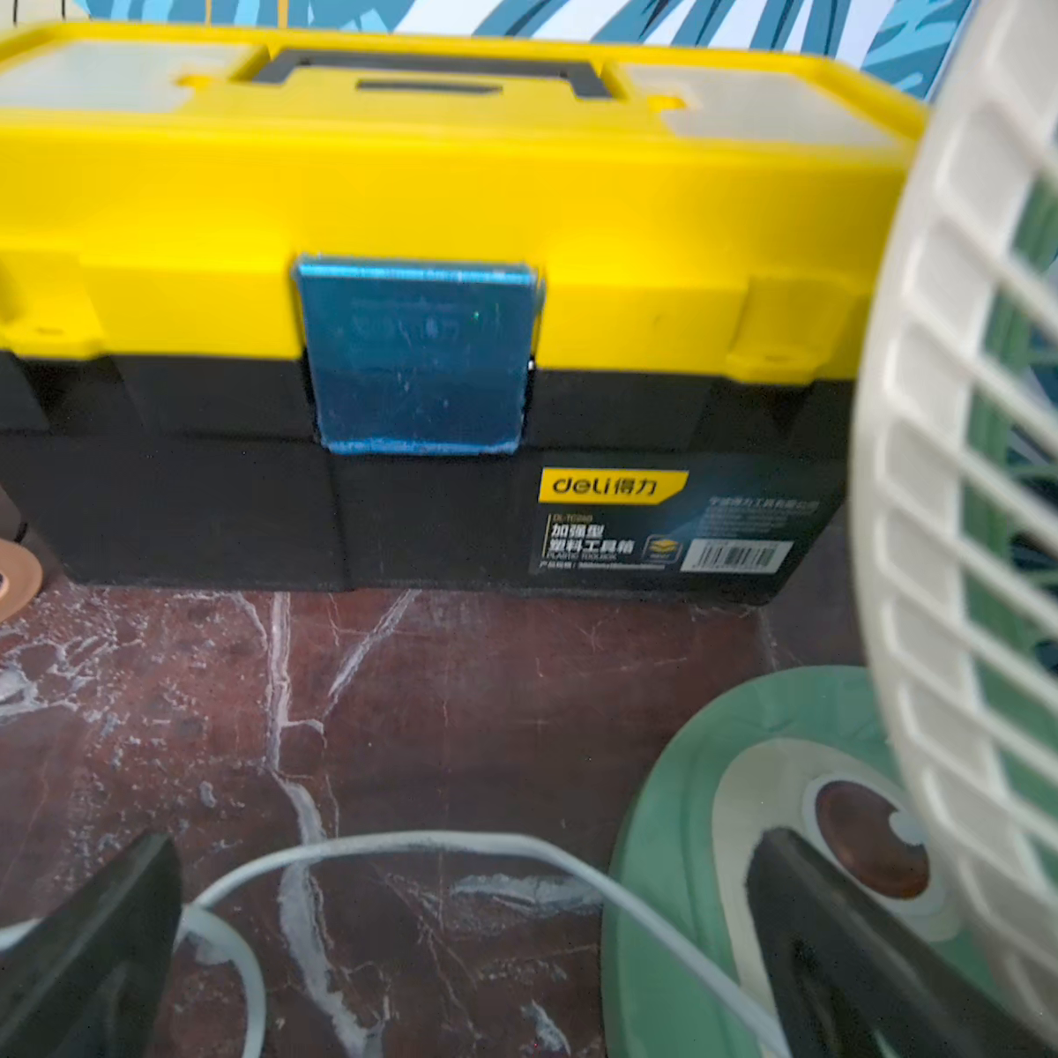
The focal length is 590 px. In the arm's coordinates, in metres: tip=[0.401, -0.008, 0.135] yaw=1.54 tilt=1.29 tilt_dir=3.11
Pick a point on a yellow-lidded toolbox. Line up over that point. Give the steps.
Yellow-lidded toolbox: pixel (201, 475)
Where the gripper would land: (451, 1023)
Error right in the picture: about -0.095 m
Error up in the picture: about 0.131 m
Picture right, in the arm's axes = (cos(yaw), sin(yaw)) = (cos(1.54), sin(1.54)) = (0.031, 1.000)
Picture up, in the arm's axes = (-sin(yaw), cos(yaw)) = (-1.000, 0.031)
Move = error right * picture right + error up * picture up = -0.095 * (0.031, 1.000) + 0.131 * (-1.000, 0.031) = (-0.134, -0.091) m
New position = tip + move = (0.401, -0.008) + (-0.134, -0.091) = (0.267, -0.099) m
Distance to move = sqrt((-0.134)^2 + (-0.091)^2) = 0.162 m
Already lined up (within 0.02 m)? 0.162 >= 0.02, so no
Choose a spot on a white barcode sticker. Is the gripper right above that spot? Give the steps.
White barcode sticker: pixel (735, 555)
Where the gripper would land: (451, 1023)
Error right in the picture: about 0.115 m
Error up in the picture: about 0.140 m
Picture right, in the arm's axes = (cos(yaw), sin(yaw)) = (cos(1.54), sin(1.54)) = (0.031, 1.000)
Picture up, in the arm's axes = (-sin(yaw), cos(yaw)) = (-1.000, 0.031)
Move = error right * picture right + error up * picture up = 0.115 * (0.031, 1.000) + 0.140 * (-1.000, 0.031) = (-0.136, 0.119) m
New position = tip + move = (0.401, -0.008) + (-0.136, 0.119) = (0.265, 0.111) m
Distance to move = sqrt((-0.136)^2 + 0.119^2) = 0.181 m
Lined up (within 0.02 m)? 0.181 >= 0.02, so no
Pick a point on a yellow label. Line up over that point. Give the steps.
Yellow label: pixel (611, 485)
Where the gripper would land: (451, 1023)
Error right in the picture: about 0.055 m
Error up in the picture: about 0.138 m
Picture right, in the arm's axes = (cos(yaw), sin(yaw)) = (cos(1.54), sin(1.54)) = (0.031, 1.000)
Picture up, in the arm's axes = (-sin(yaw), cos(yaw)) = (-1.000, 0.031)
Move = error right * picture right + error up * picture up = 0.055 * (0.031, 1.000) + 0.138 * (-1.000, 0.031) = (-0.136, 0.059) m
New position = tip + move = (0.401, -0.008) + (-0.136, 0.059) = (0.265, 0.051) m
Distance to move = sqrt((-0.136)^2 + 0.059^2) = 0.148 m
Already lined up (within 0.02 m)? 0.148 >= 0.02, so no
